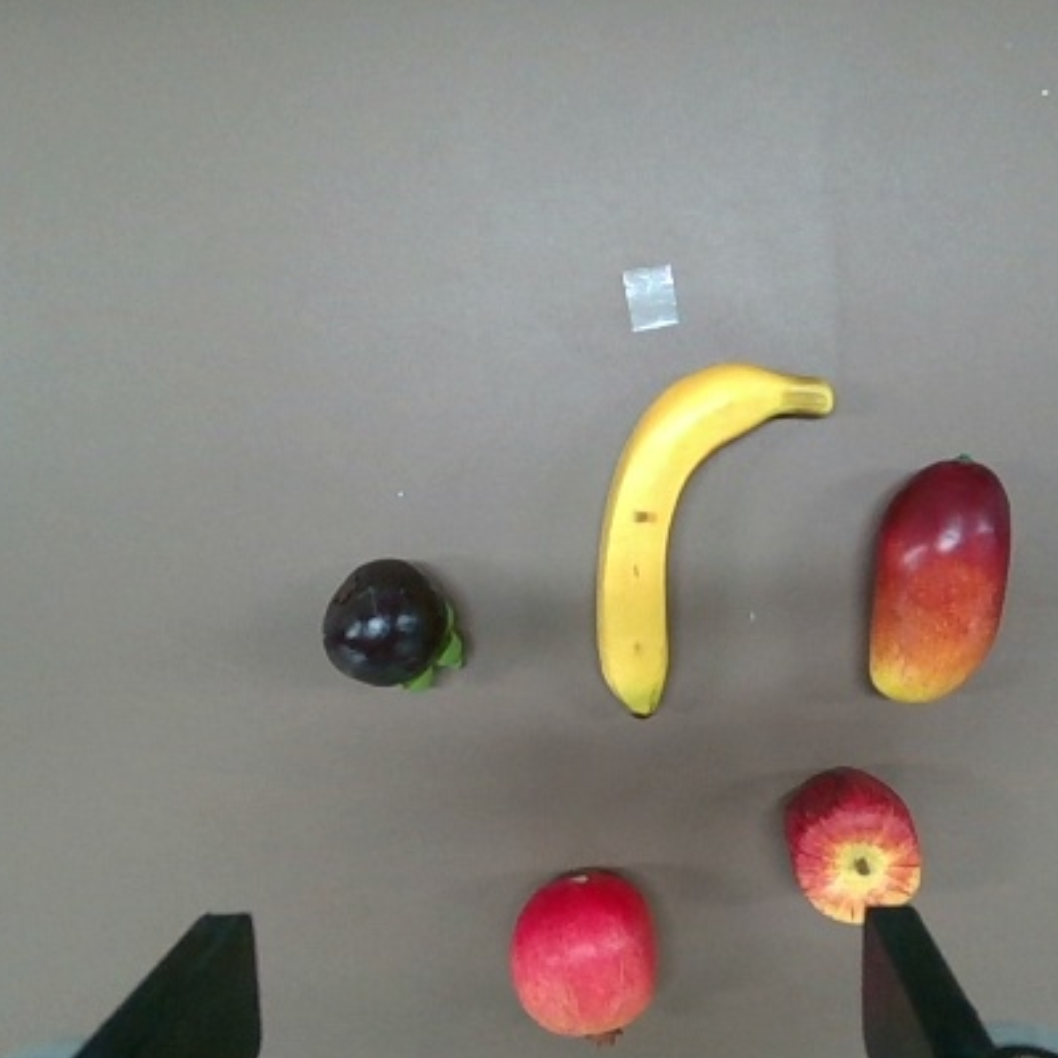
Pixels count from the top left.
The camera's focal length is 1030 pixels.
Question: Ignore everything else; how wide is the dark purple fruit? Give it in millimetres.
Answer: 60 millimetres.

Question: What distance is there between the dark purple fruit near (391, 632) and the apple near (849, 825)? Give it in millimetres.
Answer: 239 millimetres.

